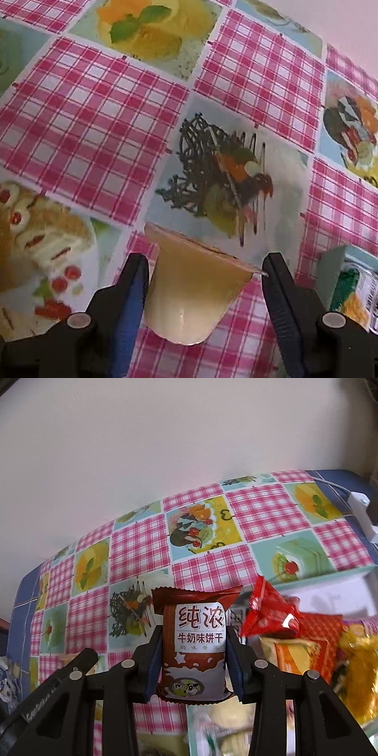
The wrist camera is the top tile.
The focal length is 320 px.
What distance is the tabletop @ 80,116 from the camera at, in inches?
I'd estimate 8.4in.
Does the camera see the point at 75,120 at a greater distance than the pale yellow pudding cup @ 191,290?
yep
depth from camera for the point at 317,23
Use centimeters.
Depth: 32.0cm.
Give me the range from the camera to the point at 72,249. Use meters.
0.180m or so.
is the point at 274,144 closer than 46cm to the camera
yep
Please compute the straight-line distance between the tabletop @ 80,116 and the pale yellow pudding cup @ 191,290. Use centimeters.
It's about 15.6cm.
